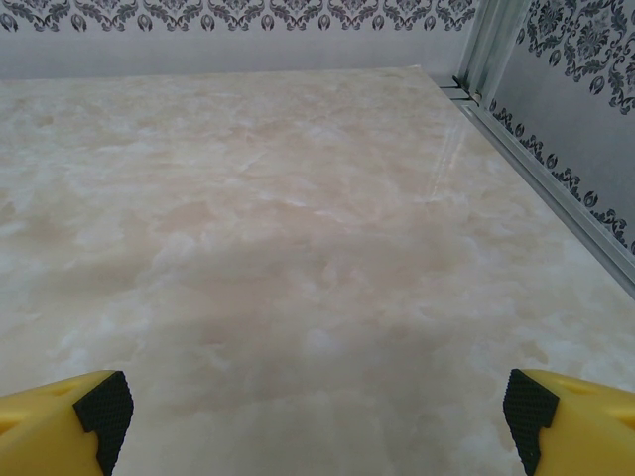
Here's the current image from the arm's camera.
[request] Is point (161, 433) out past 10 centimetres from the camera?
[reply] yes
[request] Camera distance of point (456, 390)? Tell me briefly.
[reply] Close to 18.3 centimetres.
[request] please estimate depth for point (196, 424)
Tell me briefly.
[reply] 16.5 centimetres or so.
